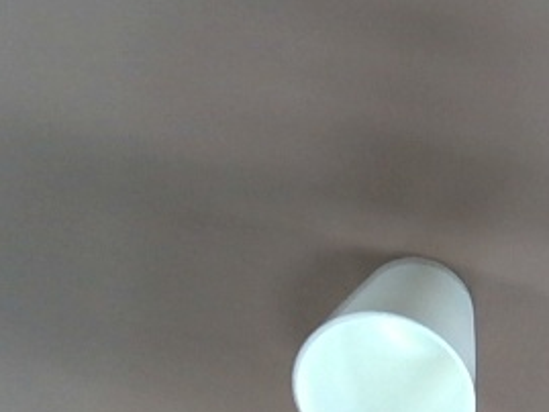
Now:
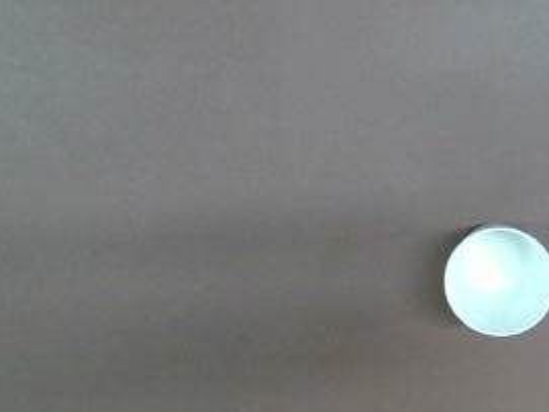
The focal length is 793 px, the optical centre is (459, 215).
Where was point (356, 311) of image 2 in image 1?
[202, 313]
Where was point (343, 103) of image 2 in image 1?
[240, 7]
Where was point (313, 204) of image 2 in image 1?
[166, 149]
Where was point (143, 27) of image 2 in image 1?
out of view
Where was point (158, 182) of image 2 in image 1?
out of view
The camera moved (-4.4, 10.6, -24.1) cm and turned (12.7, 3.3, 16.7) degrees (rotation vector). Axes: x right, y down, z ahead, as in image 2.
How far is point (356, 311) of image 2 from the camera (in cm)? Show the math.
Same point in image 1: (202, 313)
Lens distortion: small
Without the rotation = (202, 313) rotated by (-12.7, -3.3, -16.7) degrees = (202, 586)
Shift in y = 586 - 311 = 275 px
Pixels from centre = 586 - 215 = 371 px
Depth = (focal length * move down - pixels from centre * move ahead) / shift = (793 * 10.6 - 371 * (-24.1)) / 275 = (8405.8 - (-8941.1)) / 275 = 17346.9 / 275 = 63.1 cm
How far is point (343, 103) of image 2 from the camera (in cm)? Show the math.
Same point in image 1: (240, 7)
Lens distortion: small
Without the rotation = (240, 7) rotated by (-12.7, -3.3, -16.7) degrees = (171, 260)
Shift in x = 171 - 343 = -172 px
Pixels from centre = 171 - 459 = -288 px
Depth = (focal length * move right - pixels from centre * move ahead) / shift = (793 * (-4.4) - (-288) * (-24.1)) / (-172) = (-3489.2 - 6940.8) / (-172) = -10430 / (-172) = 60.6 cm
